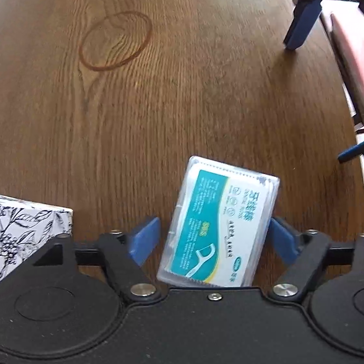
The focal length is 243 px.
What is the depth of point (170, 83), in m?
0.167
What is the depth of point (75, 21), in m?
0.189
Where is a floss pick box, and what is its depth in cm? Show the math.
Position in the image: (219, 223)
Opposite edges: (172, 217), (264, 241)
Apparent span = √((264 − 172)² + (241 − 217)²) = 95 px
Physical span ≈ 5.1 cm
Distance = focal length × physical span ÷ apparent span = 243 × 5.1 ÷ 95 = 13.0 cm
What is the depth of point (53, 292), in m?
0.049
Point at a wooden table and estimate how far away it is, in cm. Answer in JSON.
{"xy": [175, 92], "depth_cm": 16.6}
